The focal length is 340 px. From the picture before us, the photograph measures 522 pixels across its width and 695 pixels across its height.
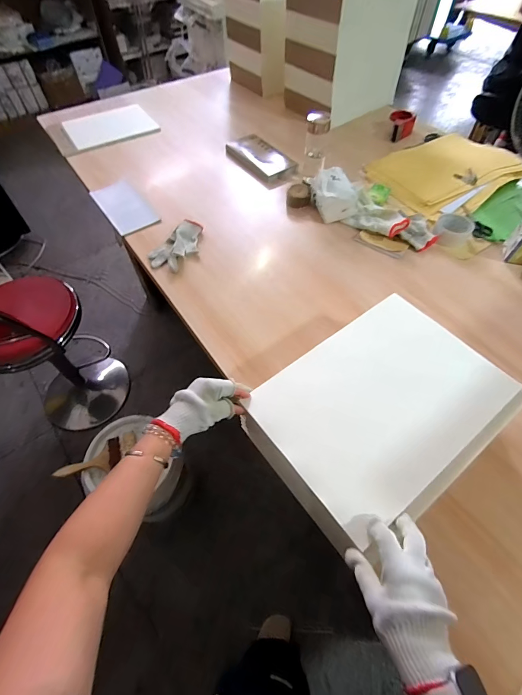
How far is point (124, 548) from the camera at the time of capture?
383 millimetres

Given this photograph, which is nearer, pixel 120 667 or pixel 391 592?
pixel 391 592

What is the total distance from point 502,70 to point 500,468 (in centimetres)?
212.2

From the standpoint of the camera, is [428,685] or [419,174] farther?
[419,174]

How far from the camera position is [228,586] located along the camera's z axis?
1.107 metres

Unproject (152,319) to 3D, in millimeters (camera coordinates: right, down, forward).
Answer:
(-551, -141, 1714)

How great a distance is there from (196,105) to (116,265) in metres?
0.910

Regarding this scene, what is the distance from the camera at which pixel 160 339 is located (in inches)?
63.53

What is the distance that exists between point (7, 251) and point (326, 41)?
6.436ft

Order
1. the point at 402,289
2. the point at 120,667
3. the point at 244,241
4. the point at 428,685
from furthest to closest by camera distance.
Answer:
the point at 120,667 > the point at 244,241 > the point at 402,289 > the point at 428,685

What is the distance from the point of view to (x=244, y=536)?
1160 mm

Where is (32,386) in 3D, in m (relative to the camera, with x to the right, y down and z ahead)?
(-1.031, 0.176, 1.523)

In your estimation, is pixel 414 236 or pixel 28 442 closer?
pixel 414 236

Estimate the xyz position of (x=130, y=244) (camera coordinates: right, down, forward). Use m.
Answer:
(-0.357, -0.283, 0.927)

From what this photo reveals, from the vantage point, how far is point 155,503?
0.883 metres

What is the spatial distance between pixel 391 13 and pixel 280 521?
5.625 feet

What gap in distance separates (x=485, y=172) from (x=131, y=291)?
1.608 metres

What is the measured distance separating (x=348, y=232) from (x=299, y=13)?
821mm

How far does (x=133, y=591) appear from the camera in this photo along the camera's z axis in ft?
3.698

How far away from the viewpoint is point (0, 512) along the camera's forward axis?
1.285 meters

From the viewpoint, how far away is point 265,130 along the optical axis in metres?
1.260

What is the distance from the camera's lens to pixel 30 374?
1561 mm

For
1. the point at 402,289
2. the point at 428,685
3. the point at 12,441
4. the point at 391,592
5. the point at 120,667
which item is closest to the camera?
the point at 428,685
